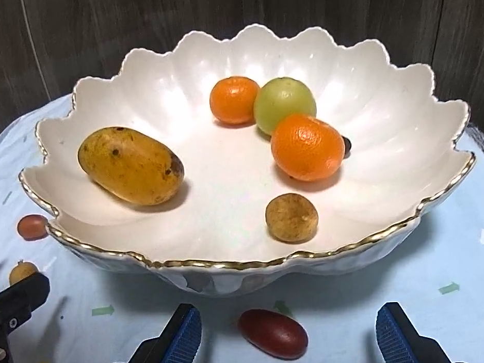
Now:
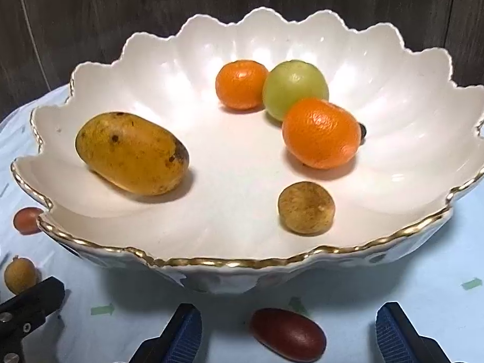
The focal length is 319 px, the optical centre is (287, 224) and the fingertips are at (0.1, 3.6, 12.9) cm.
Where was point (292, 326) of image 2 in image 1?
[276, 325]
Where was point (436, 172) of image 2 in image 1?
[413, 183]
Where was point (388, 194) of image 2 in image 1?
[369, 205]
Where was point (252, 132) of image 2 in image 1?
[243, 146]
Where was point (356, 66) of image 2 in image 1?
[343, 82]
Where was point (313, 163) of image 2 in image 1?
[300, 176]
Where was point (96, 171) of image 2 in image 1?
[98, 182]
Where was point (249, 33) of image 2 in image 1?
[243, 49]
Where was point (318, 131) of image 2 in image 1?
[303, 146]
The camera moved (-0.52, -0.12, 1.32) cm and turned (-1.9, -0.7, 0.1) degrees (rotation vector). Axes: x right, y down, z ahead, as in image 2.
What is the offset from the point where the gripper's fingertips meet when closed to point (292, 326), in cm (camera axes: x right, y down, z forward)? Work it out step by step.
Same point in image 1: (276, 325)
Lens distortion: small
Without the rotation = (276, 325) rotated by (1.9, 0.7, -0.1) degrees = (280, 313)
Shift in y = 313 - 326 = -13 px
Pixels from centre = 313 - 224 = 89 px
Depth = (focal length × move down - pixels from centre × move ahead) / shift = (319 × (-0.12) - 89 × 1.32) / (-13) = (-38.28 - 117.48) / (-13) = -155.76 / (-13) = 12.0 cm
Right of the camera = (x - centre x) × depth / focal length = (292 - 287) × 12.0 / 319 = 0.2 cm
Down from the camera = (y - centre y) × depth / focal length = (326 - 224) × 12.0 / 319 = 3.8 cm
From the fingertips = (right, down, depth) - fingertips = (0.2, 3.8, 12.0) - (0.1, 3.6, 12.9) = (0.1, 0.2, -0.9) cm
If I closed now, would that point be between the fingertips? yes
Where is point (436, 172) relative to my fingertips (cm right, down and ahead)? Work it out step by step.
Same point in image 1: (413, 183)
Lens distortion: too large to triangulate
Depth by eye ≈ 15.3 cm
Right of the camera ≈ 7.8 cm
Down from the camera ≈ -2.7 cm
From the fingertips = (right, down, depth) - fingertips = (7.8, -2.7, 15.3) - (0.1, 3.6, 12.9) = (7.7, -6.3, 2.4) cm
If I closed now, would that point be between the fingertips? no
